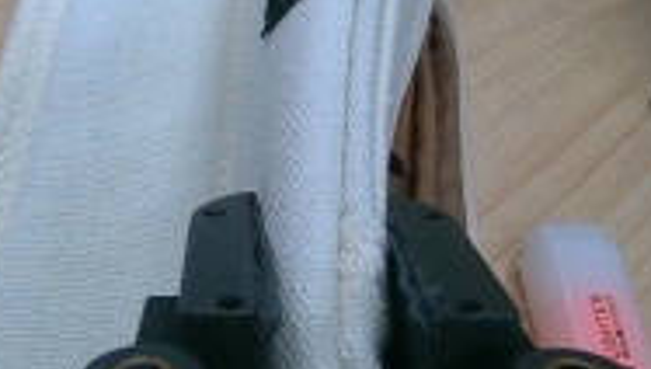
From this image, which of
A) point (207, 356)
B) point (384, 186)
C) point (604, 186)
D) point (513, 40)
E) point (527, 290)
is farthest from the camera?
point (513, 40)

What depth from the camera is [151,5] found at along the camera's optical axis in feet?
0.670

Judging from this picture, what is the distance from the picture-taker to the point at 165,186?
0.576 ft

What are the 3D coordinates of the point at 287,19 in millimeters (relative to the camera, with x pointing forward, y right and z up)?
(127, -7, 27)

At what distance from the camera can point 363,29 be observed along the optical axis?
4.83 inches

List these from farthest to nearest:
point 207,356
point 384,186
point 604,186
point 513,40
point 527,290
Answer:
point 513,40
point 604,186
point 527,290
point 384,186
point 207,356

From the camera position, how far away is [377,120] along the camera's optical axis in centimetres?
11.4

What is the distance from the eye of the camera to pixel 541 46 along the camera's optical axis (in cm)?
24.9

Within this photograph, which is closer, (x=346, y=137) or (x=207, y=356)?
(x=207, y=356)

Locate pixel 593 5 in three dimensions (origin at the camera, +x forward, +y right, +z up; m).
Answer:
(0.267, 0.089, 0.059)

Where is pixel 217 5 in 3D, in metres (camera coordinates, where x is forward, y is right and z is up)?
(0.202, -0.028, 0.046)

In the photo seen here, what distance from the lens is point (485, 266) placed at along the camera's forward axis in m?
0.092

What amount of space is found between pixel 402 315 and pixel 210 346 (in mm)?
24

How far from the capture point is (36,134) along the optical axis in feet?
0.592

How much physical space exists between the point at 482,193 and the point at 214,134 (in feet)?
0.248

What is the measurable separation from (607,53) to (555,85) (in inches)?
1.08

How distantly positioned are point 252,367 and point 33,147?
0.394ft

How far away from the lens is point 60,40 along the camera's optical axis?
0.196 meters

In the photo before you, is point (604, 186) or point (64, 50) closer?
point (64, 50)

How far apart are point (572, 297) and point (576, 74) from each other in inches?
3.56

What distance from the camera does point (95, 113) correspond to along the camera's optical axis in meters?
0.185

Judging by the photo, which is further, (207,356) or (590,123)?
(590,123)
